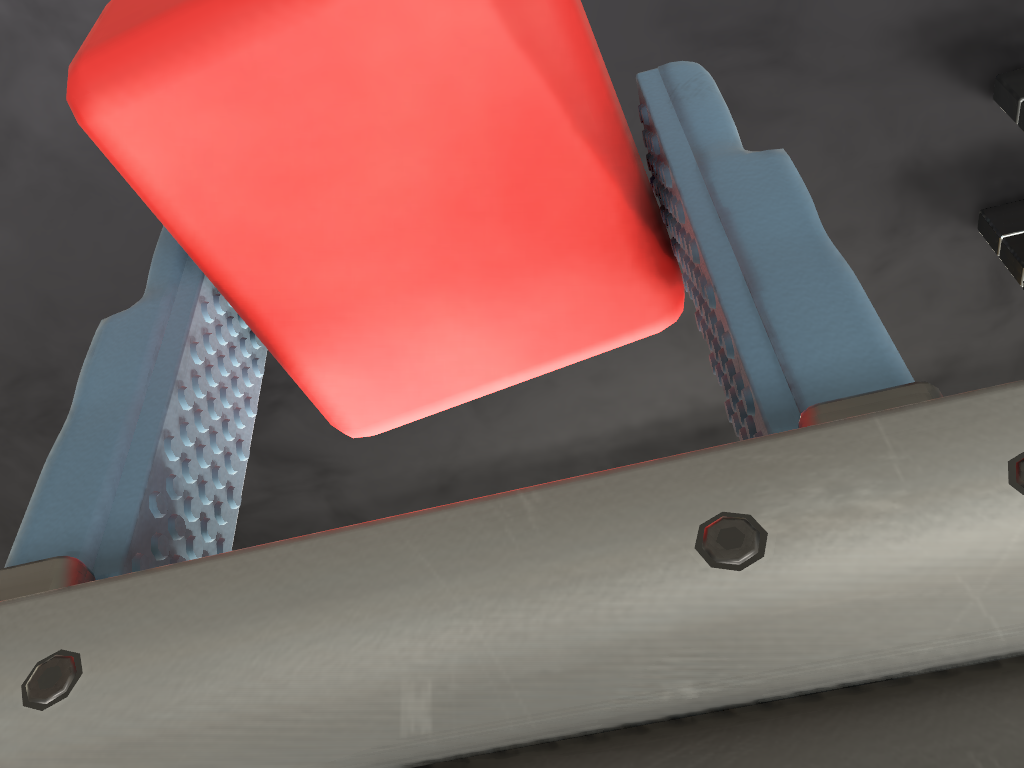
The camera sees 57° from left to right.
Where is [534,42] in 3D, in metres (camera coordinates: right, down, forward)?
(0.003, -0.038, 0.106)

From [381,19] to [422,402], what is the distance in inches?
2.32

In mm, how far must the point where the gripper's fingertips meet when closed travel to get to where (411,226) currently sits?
32

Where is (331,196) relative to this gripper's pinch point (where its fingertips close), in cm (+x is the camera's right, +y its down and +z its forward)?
(-1.2, 0.9, -3.3)

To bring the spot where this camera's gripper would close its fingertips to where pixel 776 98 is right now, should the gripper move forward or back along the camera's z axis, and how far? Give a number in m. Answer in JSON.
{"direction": "forward", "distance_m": 0.363}

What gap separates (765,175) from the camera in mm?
113

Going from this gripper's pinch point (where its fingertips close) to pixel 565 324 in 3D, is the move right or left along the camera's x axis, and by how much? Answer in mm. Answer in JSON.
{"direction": "right", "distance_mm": 18}

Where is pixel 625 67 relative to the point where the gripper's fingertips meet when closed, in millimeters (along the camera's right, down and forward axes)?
(70, -134, 345)

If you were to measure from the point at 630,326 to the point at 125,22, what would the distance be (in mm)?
75

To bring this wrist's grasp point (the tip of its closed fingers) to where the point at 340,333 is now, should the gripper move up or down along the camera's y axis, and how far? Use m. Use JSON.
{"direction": "down", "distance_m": 0.025}

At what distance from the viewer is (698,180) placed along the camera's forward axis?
4.59 inches

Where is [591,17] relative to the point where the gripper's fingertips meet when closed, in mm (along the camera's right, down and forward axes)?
(51, -153, 325)

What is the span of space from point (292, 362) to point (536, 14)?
0.061 metres

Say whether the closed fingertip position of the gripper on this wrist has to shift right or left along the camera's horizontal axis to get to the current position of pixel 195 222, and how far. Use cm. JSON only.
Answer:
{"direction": "left", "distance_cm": 2.9}

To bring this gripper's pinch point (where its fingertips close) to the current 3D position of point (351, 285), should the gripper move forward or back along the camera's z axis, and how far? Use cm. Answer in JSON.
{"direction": "back", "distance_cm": 2.4}

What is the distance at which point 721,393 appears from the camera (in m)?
0.669

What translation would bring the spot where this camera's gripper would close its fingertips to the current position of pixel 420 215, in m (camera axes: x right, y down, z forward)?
(-0.001, 0.011, -0.030)

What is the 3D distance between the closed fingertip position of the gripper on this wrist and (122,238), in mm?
452

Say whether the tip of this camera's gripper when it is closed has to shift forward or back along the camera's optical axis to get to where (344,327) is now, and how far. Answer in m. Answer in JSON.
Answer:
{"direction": "back", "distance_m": 0.019}

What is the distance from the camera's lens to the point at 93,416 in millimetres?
112
